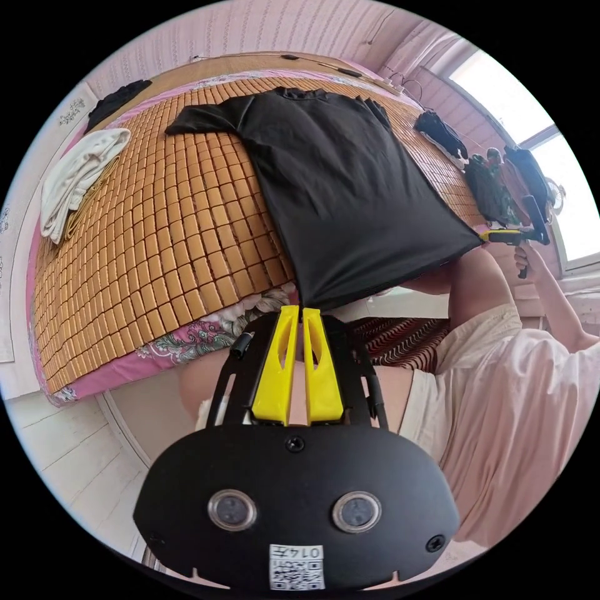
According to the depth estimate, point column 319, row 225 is 29.8 cm from the camera.
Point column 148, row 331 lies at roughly 22.1 cm from the camera.
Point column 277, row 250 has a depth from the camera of 28.0 cm.
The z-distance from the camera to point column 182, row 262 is 24.3 cm.
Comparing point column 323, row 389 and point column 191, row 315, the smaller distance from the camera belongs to point column 323, row 389.
